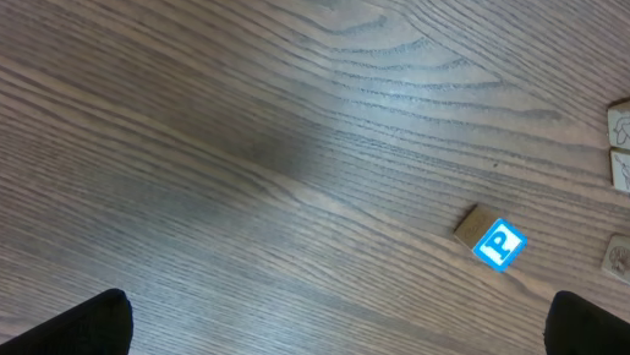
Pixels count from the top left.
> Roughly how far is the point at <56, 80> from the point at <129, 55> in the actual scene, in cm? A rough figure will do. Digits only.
5
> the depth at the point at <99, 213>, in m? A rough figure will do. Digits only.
0.27
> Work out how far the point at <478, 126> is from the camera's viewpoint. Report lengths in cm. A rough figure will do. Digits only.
28
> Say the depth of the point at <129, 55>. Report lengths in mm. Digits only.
244
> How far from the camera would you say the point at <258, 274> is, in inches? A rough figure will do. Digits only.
11
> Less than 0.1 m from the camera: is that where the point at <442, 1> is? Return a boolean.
False
